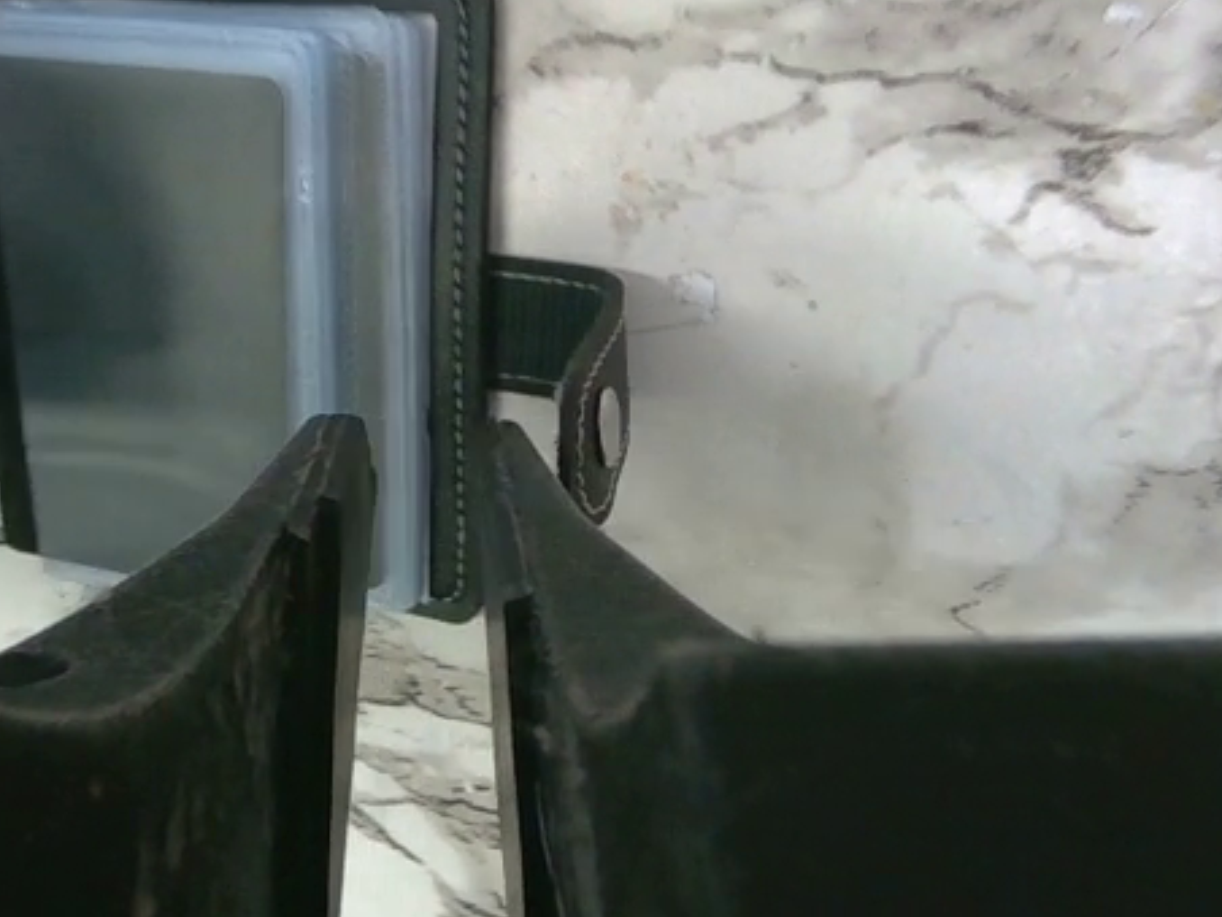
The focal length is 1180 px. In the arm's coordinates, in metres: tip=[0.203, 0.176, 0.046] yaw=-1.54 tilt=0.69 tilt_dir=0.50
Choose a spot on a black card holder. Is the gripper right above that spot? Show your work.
Black card holder: pixel (523, 309)
Where the gripper would land: (499, 370)
Error right in the picture ≈ 0.003 m
Error up in the picture ≈ 0.010 m
Picture right, in the arm's axes = (cos(yaw), sin(yaw)) = (cos(-1.54), sin(-1.54)) = (0.031, -1.000)
Picture up, in the arm's axes = (-sin(yaw), cos(yaw)) = (1.000, 0.031)
Move = error right * picture right + error up * picture up = 0.003 * (0.031, -1.000) + 0.010 * (1.000, 0.031) = (0.010, -0.003) m
Goal = tip + move = (0.203, 0.176) + (0.010, -0.003) = (0.213, 0.173) m
Distance to move = sqrt(0.010^2 + (-0.003)^2) = 0.010 m
Lined up (within 0.02 m)? 0.010 < 0.02, so yes
